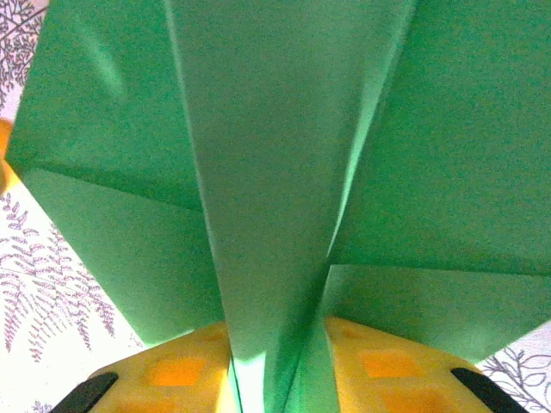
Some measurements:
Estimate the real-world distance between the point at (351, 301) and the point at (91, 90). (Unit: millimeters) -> roughly 107 mm
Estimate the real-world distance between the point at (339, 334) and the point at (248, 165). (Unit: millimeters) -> roughly 45 mm
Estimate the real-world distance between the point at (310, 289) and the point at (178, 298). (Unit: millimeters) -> roughly 42 mm
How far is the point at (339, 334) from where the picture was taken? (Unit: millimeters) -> Roughly 78 mm.
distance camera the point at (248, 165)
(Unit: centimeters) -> The depth is 7.9 cm.
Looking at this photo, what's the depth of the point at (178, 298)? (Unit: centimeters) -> Roughly 10.3 cm.
